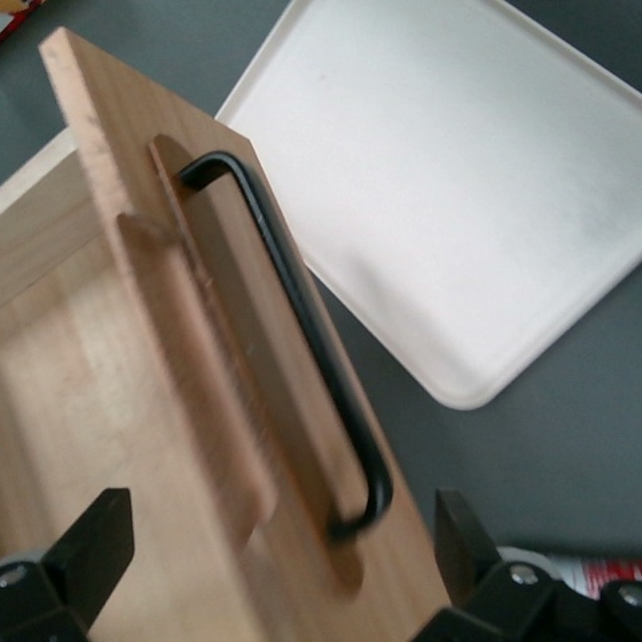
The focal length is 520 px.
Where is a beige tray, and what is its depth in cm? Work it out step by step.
Pixel: (476, 174)
Edge pixels: (318, 276), (562, 41)
Size in pixels = √((562 - 318)² + (276 - 41)²) = 339 px
Real size ≈ 26.9 cm
Distance = focal length · real size / size in pixels = 520 · 26.9 / 339 = 41.3 cm
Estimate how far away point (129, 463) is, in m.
0.296
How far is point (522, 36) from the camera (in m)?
0.403
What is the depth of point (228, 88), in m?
0.524
